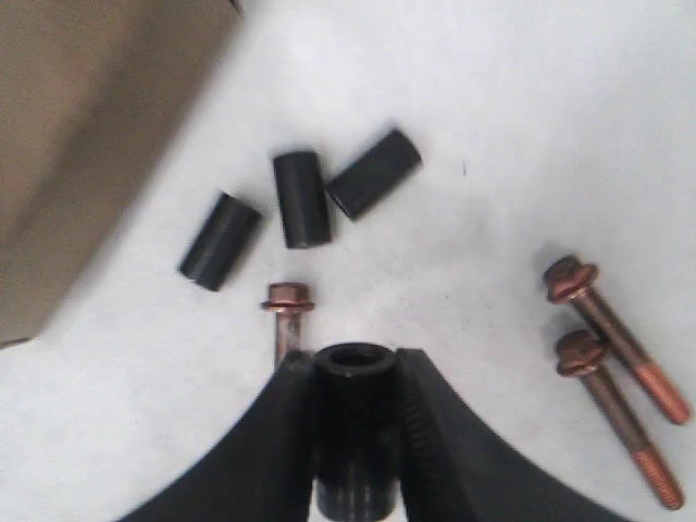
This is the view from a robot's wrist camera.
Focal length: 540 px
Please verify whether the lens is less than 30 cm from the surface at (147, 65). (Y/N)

Y

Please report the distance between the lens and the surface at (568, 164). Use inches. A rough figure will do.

8 in

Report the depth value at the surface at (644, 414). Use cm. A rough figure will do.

21 cm

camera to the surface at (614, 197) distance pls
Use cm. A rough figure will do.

21 cm

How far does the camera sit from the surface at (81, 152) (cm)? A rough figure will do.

16 cm

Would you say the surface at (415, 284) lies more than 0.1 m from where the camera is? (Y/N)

Y

